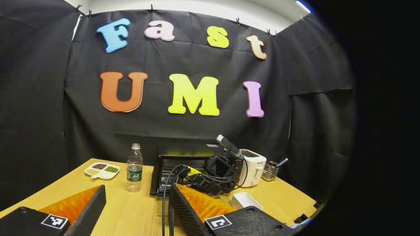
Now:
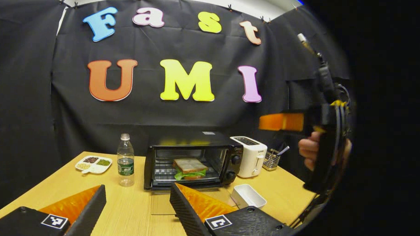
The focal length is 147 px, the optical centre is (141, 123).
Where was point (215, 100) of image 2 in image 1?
[220, 114]
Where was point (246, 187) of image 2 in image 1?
[245, 195]
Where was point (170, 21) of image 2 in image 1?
[180, 35]
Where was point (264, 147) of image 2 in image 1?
[264, 159]
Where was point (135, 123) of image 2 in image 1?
[143, 134]
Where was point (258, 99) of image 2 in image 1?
[261, 114]
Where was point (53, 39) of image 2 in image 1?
[67, 46]
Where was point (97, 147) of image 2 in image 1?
[106, 155]
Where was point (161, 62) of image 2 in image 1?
[170, 76]
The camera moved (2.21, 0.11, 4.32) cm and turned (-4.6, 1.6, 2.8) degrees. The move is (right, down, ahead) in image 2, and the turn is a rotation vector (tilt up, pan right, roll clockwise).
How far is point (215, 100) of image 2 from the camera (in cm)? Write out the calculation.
Same point in image 1: (220, 114)
Lens distortion: too large to triangulate
Depth ≈ 82.2 cm
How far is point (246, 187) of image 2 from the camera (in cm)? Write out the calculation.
Same point in image 1: (245, 195)
Lens distortion: too large to triangulate
Depth ≈ 35.7 cm
